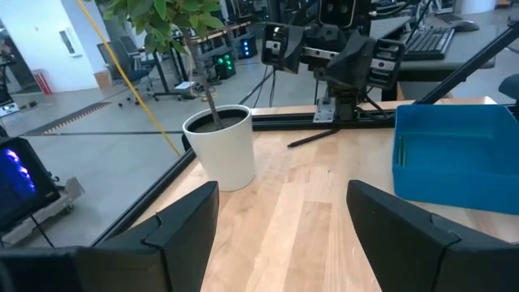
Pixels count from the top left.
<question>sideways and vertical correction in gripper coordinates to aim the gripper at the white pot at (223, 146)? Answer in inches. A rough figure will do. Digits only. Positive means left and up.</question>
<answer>[3, -4]</answer>
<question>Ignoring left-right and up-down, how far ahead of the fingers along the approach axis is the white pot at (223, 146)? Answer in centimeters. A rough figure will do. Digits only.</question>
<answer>33</answer>
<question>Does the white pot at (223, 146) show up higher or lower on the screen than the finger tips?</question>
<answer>higher</answer>
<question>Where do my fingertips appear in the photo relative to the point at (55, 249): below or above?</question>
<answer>above</answer>
